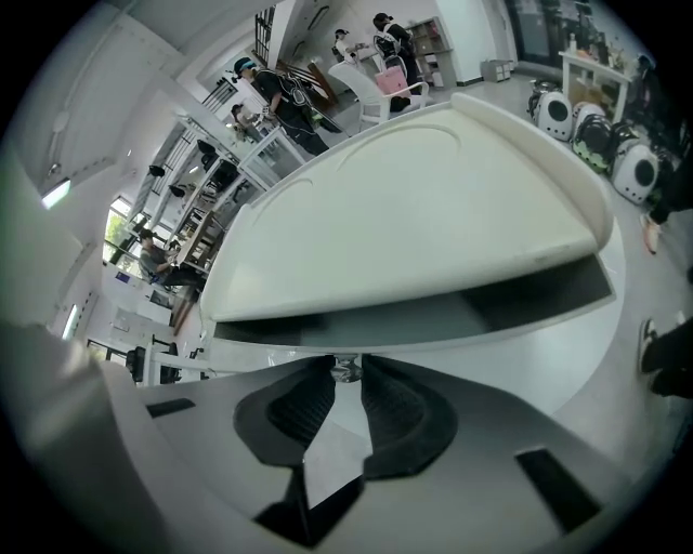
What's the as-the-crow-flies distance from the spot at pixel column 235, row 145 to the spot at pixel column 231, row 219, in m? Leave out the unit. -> 1.798
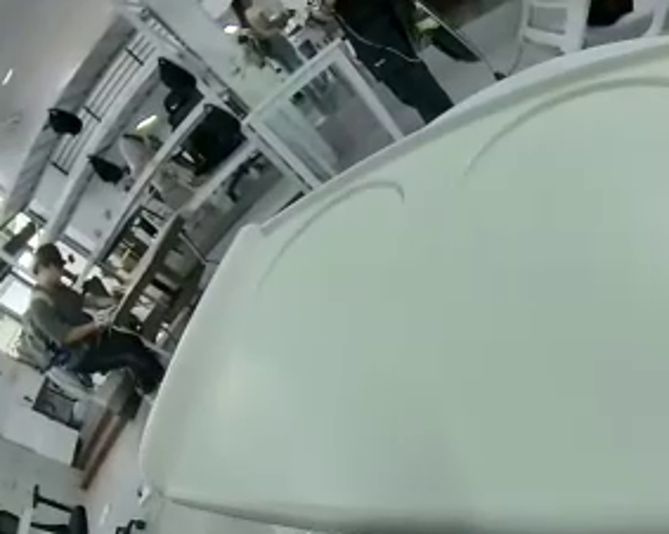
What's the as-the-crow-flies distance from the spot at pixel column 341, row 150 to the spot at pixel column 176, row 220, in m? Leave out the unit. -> 1.480
